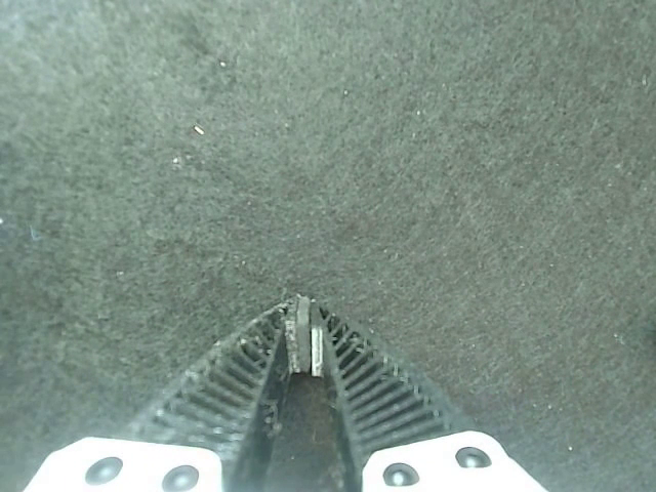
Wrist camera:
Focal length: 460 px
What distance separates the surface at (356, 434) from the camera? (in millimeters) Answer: Around 84 millimeters
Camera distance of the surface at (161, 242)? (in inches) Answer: Around 5.2 inches
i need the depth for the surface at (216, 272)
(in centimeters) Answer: Around 13.5 centimeters
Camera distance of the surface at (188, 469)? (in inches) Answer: Around 2.9 inches
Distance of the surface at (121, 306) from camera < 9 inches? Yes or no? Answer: Yes
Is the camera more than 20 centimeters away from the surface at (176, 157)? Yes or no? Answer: No
